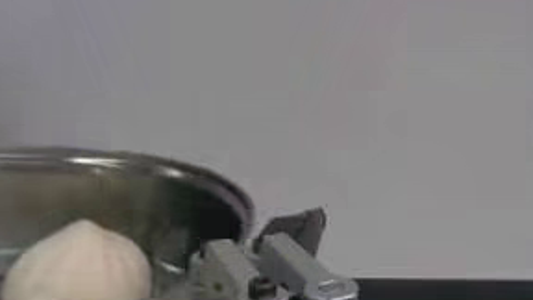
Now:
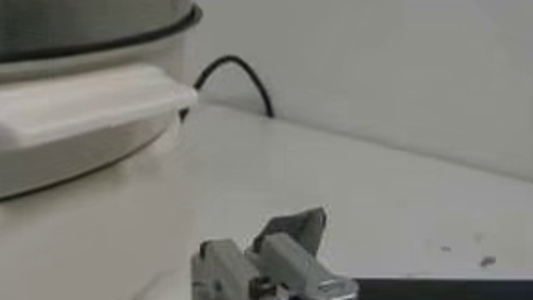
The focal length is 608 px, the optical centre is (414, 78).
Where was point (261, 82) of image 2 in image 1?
out of view
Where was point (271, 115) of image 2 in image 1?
out of view
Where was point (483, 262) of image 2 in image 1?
out of view
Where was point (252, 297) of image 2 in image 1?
on the gripper
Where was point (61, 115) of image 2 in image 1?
out of view
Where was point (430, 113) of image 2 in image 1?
out of view
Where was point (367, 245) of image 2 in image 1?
out of view
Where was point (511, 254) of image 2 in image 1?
out of view
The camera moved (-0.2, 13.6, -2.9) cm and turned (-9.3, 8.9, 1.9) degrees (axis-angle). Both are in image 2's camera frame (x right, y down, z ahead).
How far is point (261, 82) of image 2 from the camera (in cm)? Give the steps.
Same point in image 1: out of view, so can't triangulate
Depth by eye: about 63.7 cm
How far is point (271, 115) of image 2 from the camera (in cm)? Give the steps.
Same point in image 1: out of view, so can't triangulate
Depth by eye: about 63.7 cm
